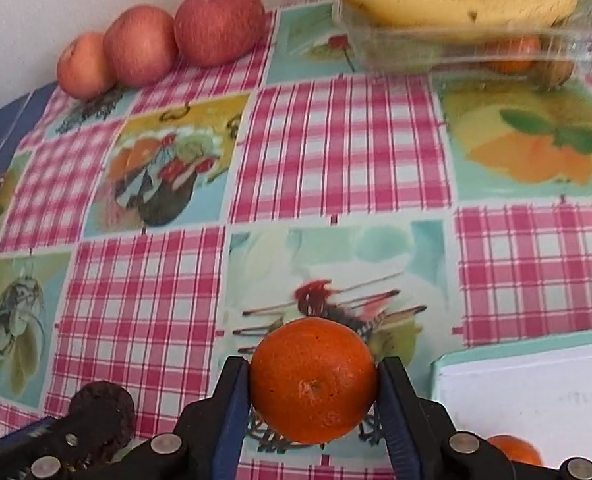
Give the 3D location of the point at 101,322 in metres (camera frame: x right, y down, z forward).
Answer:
(-0.121, 0.049, 0.227)

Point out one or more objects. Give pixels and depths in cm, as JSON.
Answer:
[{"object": "checked tablecloth", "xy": [345, 155], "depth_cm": 22.9}, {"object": "mandarin", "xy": [312, 379], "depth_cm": 10.6}]

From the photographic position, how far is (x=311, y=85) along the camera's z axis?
277 millimetres

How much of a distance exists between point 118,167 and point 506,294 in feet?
0.896

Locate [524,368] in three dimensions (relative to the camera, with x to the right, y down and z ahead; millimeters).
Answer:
(100, 55, 150)

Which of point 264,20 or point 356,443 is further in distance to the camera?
point 264,20

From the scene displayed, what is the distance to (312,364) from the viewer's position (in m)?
0.107

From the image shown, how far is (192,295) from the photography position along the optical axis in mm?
217

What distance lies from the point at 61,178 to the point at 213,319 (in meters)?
0.211

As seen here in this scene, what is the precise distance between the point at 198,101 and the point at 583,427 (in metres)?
0.329

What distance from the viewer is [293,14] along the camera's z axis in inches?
13.28

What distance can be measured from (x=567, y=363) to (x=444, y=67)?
0.189m

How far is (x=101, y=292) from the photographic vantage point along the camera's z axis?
0.780 feet

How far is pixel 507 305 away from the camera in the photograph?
16.8 cm

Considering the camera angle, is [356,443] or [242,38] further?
[242,38]

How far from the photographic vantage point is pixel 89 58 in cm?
33.0

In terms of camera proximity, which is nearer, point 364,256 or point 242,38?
point 364,256

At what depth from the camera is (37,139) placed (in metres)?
0.362
